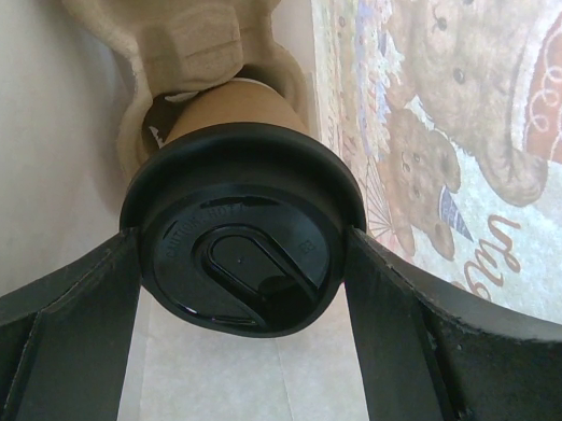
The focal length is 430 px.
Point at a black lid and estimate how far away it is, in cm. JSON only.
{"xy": [241, 208], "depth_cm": 13.1}
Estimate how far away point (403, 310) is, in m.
0.091
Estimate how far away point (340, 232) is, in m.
0.137
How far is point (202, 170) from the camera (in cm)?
13.3
